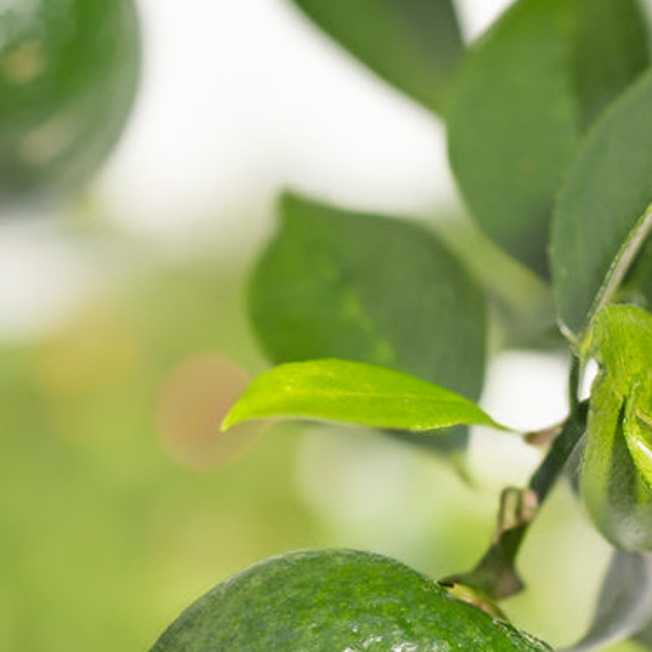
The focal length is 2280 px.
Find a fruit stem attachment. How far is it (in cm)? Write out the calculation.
Pixel: (518, 520)
Endpoints: (473, 602), (586, 401)
Apparent span = √((586 - 473)² + (602 - 401)²) = 231 px
Physical span ≈ 2.4 cm
Distance = focal length · physical span / apparent span = 2280 · 2.4 / 231 = 23.7 cm
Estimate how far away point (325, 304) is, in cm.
26.7
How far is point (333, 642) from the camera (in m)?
0.216
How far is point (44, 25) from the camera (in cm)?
30.2
